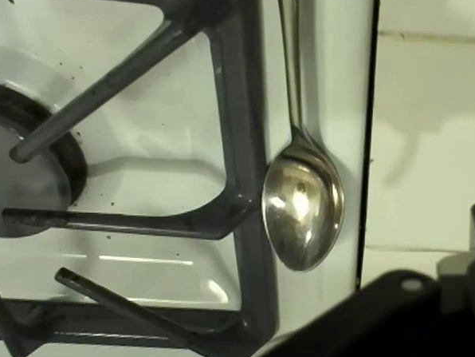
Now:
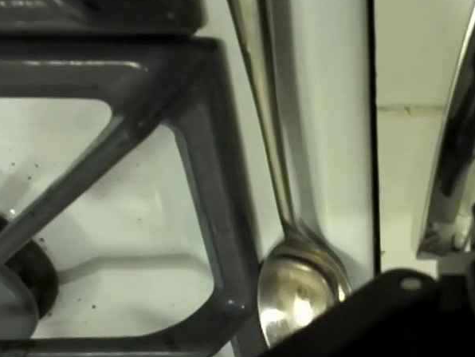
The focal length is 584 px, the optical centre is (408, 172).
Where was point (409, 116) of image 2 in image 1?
[403, 41]
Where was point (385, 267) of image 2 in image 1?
[371, 174]
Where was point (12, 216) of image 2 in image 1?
[57, 107]
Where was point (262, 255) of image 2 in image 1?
[270, 158]
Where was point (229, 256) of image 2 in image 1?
[243, 154]
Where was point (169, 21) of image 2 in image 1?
out of view
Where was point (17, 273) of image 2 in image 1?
[57, 158]
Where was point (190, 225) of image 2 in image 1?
[209, 128]
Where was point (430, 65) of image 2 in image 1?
[423, 0]
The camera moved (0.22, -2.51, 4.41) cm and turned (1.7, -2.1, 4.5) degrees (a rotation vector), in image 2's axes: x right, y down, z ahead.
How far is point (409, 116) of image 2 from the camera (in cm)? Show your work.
Same point in image 1: (403, 41)
Lens distortion: small
Without the rotation = (403, 41) rotated by (-1.7, 2.1, -4.5) degrees = (415, 59)
Disparity in y = 59 - 116 = -57 px
Pixels from centre = 59 - 172 = -113 px
Depth = (focal length * move down - pixels from centre * move ahead) / disparity = (584 * (-2.51) - (-113) * 4.41) / (-57) = (-1465.84 - (-498.33)) / (-57) = -967.51 / (-57) = 17.0 cm
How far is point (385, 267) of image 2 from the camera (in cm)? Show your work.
Same point in image 1: (371, 174)
Lens distortion: small
Without the rotation = (371, 174) rotated by (-1.7, 2.1, -4.5) degrees = (393, 193)
Disparity in y = 193 - 267 = -74 px
Pixels from centre = 193 - 172 = 21 px
Depth = (focal length * move down - pixels from centre * move ahead) / disparity = (584 * (-2.51) - 21 * 4.41) / (-74) = (-1465.84 - 92.61) / (-74) = -1558.45 / (-74) = 21.1 cm
